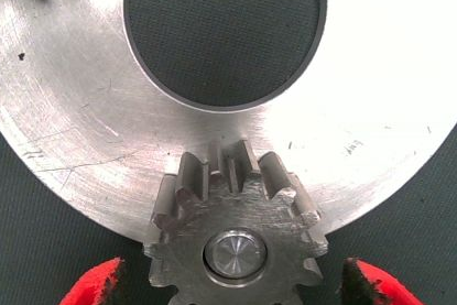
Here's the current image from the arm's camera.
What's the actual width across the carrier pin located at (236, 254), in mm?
Around 14 mm, I'd say.
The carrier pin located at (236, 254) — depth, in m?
About 0.095 m.
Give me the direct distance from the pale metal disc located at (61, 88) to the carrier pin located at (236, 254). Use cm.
roughly 6.4 cm
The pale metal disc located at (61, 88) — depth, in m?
Roughly 0.114 m.
